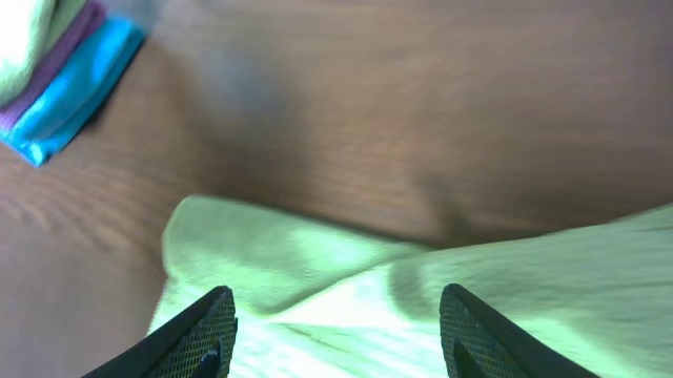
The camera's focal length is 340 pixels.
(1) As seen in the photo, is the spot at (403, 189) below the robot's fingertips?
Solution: No.
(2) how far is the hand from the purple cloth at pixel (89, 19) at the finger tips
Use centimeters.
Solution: Looks like 36.4 centimetres.
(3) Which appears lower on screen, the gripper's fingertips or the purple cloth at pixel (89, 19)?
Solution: The gripper's fingertips are lower in the image.
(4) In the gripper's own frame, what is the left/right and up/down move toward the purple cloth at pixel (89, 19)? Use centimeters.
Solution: Go 22.6 centimetres left and 8.3 centimetres up.
